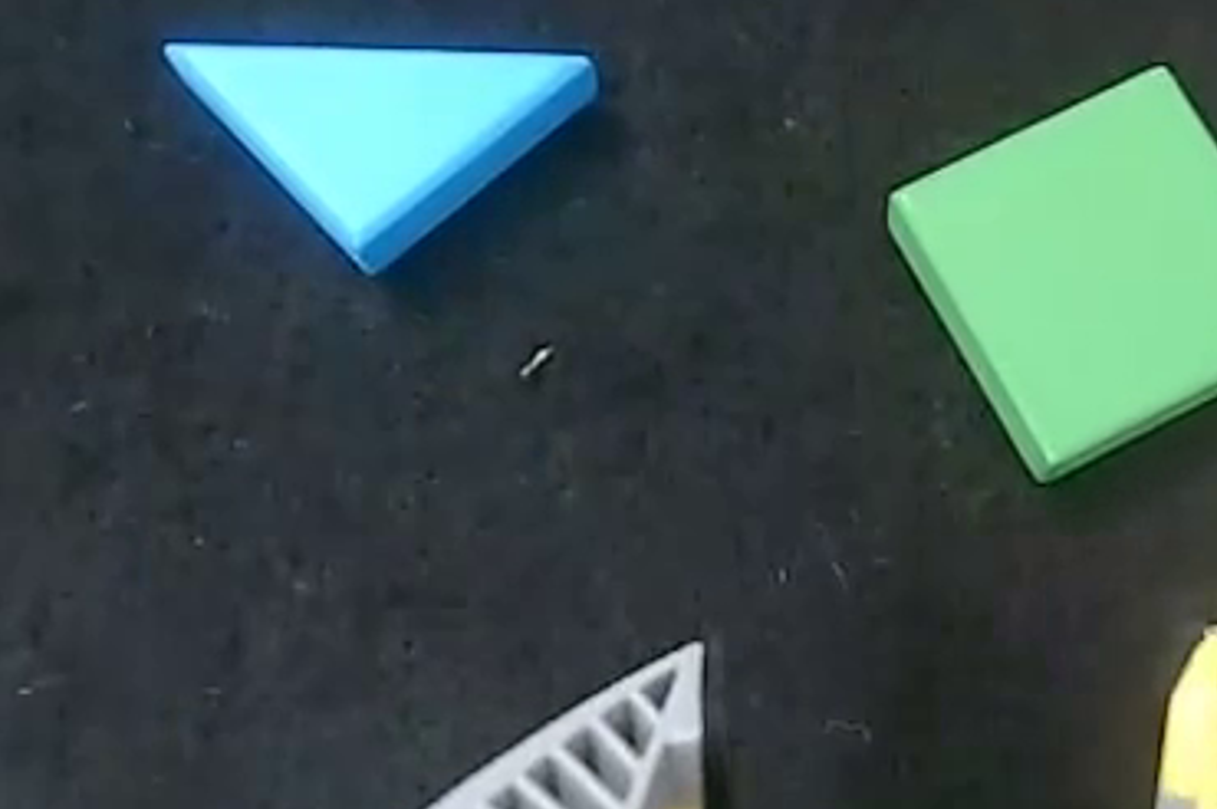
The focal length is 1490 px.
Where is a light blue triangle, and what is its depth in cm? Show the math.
Position in the image: (376, 123)
Endpoints: (375, 271), (382, 51)
Span in the image = sqrt((382 - 375)^2 + (271 - 51)^2) = 220 px
True span ≈ 2.5 cm
Distance from the camera = focal length * true span / span in the image = 1490 * 2.5 / 220 = 16.9 cm
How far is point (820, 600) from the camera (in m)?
0.158
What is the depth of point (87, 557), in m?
0.159
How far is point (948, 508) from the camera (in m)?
0.161
